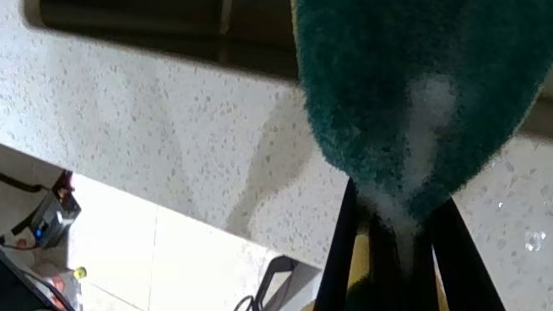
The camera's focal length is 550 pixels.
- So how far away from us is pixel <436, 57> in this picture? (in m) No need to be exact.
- Its depth is about 0.09 m.
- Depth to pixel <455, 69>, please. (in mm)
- It's about 93 mm away.
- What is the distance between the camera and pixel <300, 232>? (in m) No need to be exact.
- Close to 0.32 m.
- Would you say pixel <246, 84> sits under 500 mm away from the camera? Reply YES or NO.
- YES
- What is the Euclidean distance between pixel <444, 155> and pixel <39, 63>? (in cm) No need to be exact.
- Roughly 41 cm in a straight line.
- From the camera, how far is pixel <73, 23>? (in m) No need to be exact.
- Looks like 0.48 m.
